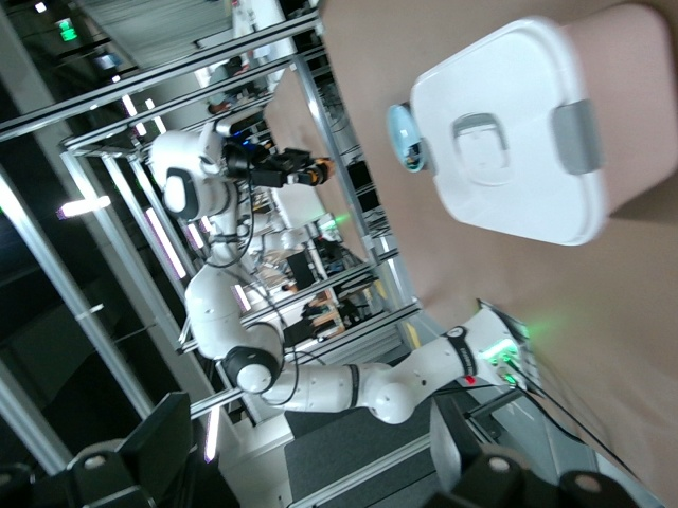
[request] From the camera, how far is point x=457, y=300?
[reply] 129 cm.
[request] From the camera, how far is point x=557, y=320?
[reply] 80 cm.
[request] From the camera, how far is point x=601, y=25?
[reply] 38 cm.
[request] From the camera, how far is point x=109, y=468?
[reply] 10 cm.
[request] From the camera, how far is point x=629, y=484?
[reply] 104 cm.
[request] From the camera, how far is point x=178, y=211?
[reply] 72 cm.
